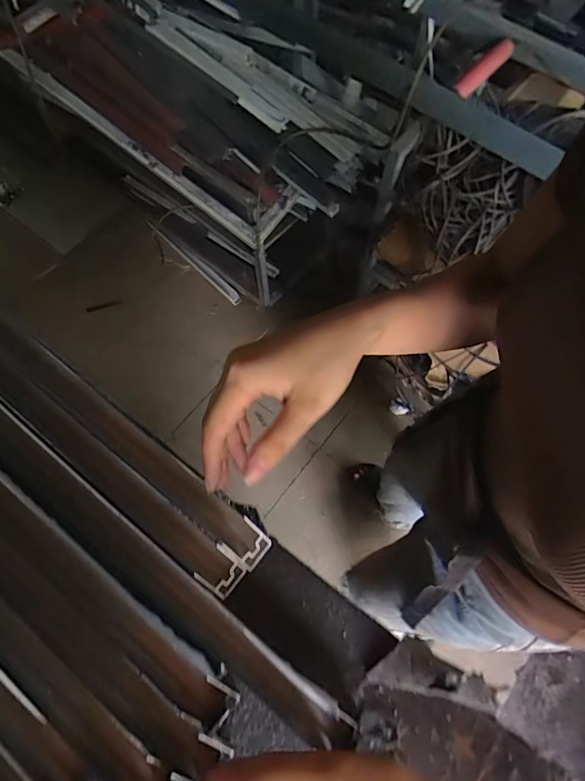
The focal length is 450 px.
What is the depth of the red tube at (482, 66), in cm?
92.0
